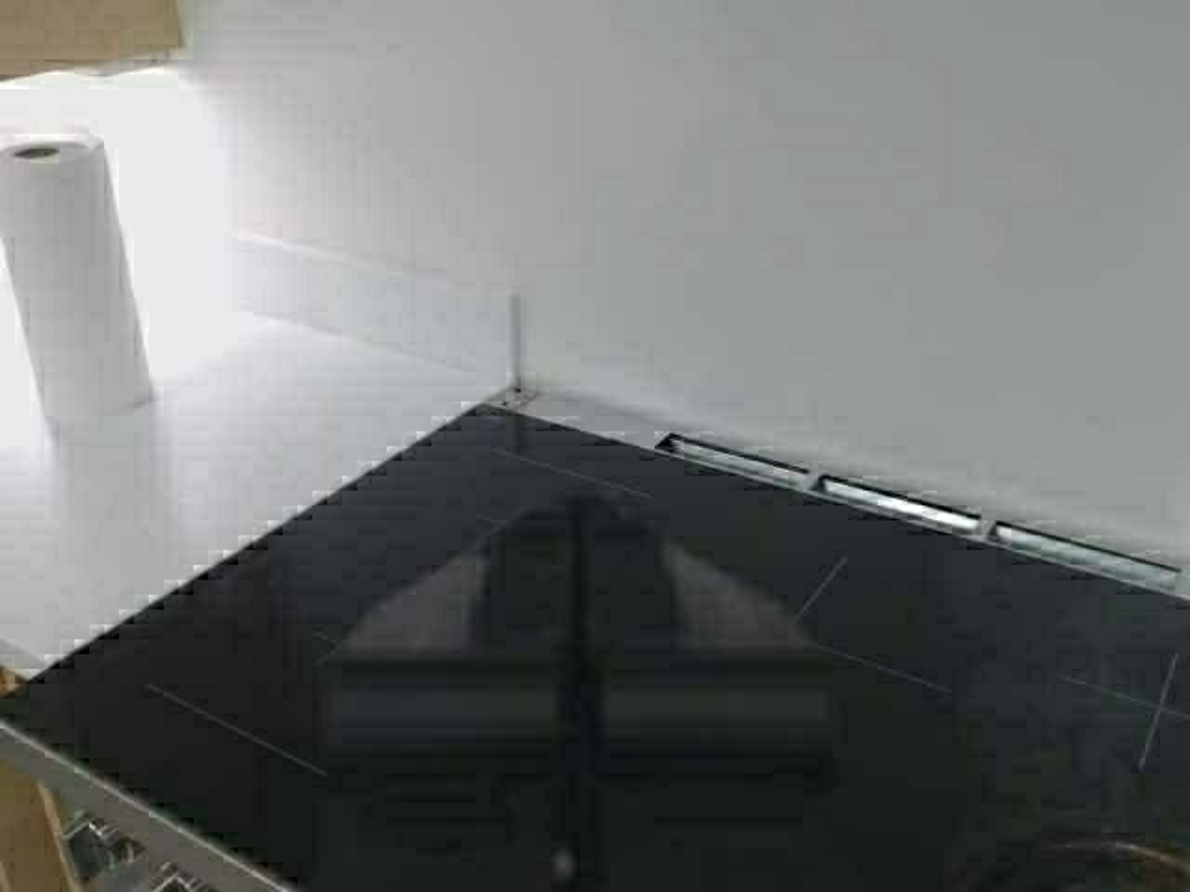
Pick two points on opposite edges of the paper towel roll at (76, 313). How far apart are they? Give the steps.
Physical size ≈ 24.8 cm
Edges: (40, 134), (97, 416)
Size in the image = √((97 − 40)² + (416 − 134)²) = 288 px
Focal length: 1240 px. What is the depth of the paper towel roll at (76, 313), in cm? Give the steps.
Distance = focal length × physical size / size in the image = 1240 × 24.8 / 288 = 106.8 cm
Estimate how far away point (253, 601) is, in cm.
90.3
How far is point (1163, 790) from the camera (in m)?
0.74
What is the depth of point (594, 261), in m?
1.05
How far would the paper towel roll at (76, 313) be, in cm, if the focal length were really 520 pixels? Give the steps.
Distance = focal length × physical size / size in the image = 520 × 24.8 / 288 = 44.8 cm
